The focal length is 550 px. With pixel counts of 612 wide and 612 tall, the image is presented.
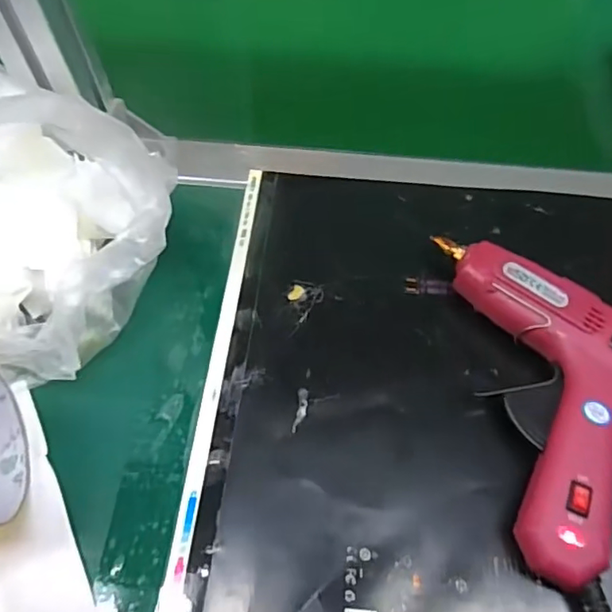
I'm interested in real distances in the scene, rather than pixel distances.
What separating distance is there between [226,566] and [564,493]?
0.17 meters

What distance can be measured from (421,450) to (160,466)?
0.14 meters

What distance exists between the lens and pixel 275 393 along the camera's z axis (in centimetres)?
32.4

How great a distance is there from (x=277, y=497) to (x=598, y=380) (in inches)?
7.28

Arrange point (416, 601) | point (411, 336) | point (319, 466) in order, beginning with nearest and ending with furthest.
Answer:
1. point (416, 601)
2. point (319, 466)
3. point (411, 336)

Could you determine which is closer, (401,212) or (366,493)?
(366,493)

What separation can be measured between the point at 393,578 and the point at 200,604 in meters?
0.09

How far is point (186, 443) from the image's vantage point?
31.4 centimetres

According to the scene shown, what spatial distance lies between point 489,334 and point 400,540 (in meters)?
0.13

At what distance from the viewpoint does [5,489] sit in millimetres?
295

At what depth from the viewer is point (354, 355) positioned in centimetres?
33.6

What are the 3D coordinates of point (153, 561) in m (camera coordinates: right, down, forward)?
(-0.074, 0.126, 0.288)

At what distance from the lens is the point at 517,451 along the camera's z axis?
30.6 cm

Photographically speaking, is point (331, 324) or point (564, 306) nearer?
point (564, 306)

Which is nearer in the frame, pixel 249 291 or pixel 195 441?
pixel 195 441

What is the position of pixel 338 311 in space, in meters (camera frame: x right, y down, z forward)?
(0.022, 0.003, 0.350)

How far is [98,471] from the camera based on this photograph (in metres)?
0.31

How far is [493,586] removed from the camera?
27.7 centimetres

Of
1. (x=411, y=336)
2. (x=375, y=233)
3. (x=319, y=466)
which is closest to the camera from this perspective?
(x=319, y=466)

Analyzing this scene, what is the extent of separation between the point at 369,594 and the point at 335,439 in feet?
0.25

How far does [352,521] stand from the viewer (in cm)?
29.3

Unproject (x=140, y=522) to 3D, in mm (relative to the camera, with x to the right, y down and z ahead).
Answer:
(-83, 110, 295)

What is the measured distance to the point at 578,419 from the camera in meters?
0.29
